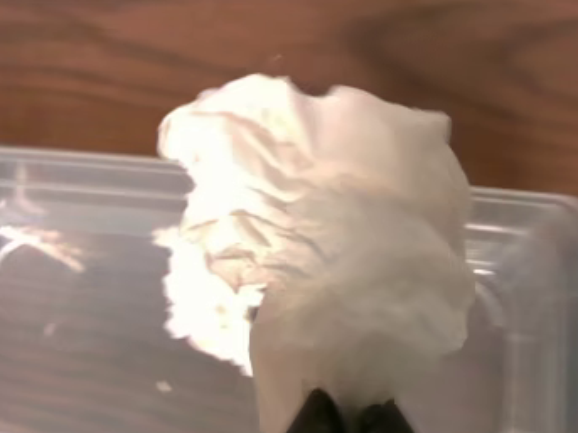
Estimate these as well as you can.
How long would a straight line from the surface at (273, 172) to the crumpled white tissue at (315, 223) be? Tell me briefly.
approx 1.2 cm
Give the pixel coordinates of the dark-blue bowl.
I don't see any dark-blue bowl in this image.
